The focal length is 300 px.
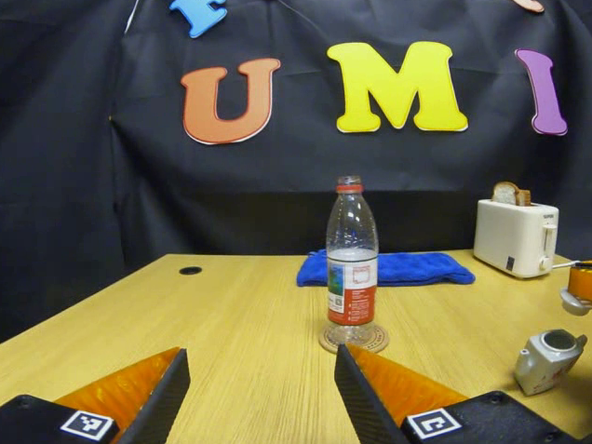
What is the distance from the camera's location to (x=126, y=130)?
755mm

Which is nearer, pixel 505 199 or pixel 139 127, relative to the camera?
pixel 505 199

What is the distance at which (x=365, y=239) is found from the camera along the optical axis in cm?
31.1

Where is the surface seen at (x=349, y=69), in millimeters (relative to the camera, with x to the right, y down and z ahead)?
(142, -432, 648)

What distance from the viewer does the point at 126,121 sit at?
29.68 inches

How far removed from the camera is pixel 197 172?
74.0 centimetres

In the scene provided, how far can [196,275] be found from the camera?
58.4 centimetres

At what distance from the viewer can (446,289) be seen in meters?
0.452

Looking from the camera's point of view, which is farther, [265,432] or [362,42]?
[362,42]

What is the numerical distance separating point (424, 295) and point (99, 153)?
928mm

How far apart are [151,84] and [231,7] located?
1.317 feet

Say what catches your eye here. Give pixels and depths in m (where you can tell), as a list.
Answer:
- teapot [546, 359]
- water bottle [351, 262]
- table [233, 327]: 0.362 m
- coaster [380, 340]: 0.315 m

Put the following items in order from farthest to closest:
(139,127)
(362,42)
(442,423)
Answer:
(139,127) > (362,42) > (442,423)

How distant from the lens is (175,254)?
0.761 metres

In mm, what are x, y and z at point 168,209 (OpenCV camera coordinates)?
(-363, -41, 792)

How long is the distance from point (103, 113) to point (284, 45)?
0.596 metres

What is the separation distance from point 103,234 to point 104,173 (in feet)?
0.684

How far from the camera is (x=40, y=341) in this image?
271mm
